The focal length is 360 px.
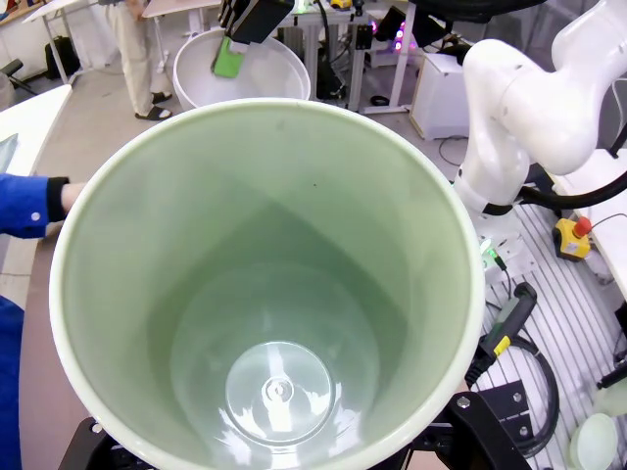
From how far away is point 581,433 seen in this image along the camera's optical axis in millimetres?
411

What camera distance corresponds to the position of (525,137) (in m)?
0.387

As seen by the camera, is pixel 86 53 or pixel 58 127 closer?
pixel 58 127

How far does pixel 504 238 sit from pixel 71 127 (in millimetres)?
2804

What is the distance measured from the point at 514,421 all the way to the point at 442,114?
1.881 metres

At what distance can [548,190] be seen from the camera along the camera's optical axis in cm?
77.1

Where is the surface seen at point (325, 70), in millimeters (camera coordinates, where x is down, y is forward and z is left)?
(-1058, 2001, -121)

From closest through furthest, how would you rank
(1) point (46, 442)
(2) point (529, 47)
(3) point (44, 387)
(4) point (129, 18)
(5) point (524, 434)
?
(1) point (46, 442)
(3) point (44, 387)
(5) point (524, 434)
(4) point (129, 18)
(2) point (529, 47)

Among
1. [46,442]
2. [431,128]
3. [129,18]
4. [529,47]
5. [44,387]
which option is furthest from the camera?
[529,47]

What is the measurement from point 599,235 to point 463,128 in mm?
1614

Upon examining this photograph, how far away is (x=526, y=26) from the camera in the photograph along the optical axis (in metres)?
2.407

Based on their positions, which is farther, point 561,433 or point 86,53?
point 86,53

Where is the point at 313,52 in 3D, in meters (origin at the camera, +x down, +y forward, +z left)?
(-1.029, 1.735, -0.038)

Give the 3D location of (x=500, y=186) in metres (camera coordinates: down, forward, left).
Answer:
(-0.089, 0.500, -0.306)

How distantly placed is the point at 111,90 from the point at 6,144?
7.263 feet

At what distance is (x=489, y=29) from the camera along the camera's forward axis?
2807 mm

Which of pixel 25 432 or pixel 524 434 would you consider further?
pixel 524 434

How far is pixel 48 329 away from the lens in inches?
16.14

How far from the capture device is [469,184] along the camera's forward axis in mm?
537

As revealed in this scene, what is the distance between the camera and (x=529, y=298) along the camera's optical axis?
1.847ft

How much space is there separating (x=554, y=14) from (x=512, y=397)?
329.4cm

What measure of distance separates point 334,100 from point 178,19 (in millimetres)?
2712

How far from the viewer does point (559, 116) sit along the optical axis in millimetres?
332
